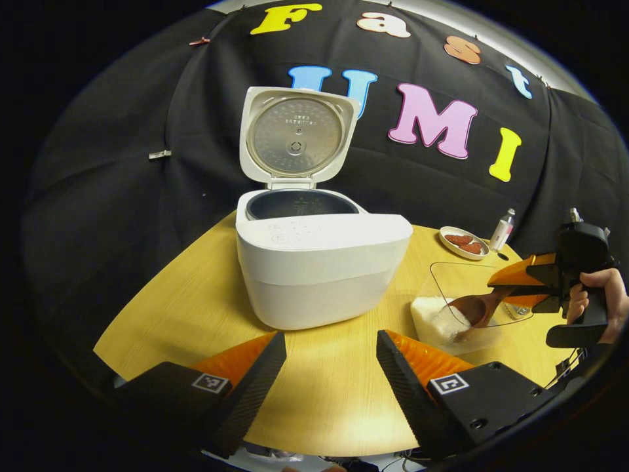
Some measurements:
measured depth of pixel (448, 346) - 9 inches
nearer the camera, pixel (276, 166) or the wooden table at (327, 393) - the wooden table at (327, 393)
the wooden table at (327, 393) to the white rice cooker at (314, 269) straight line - 8 inches
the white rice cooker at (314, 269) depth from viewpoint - 8 inches
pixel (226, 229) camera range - 23 inches
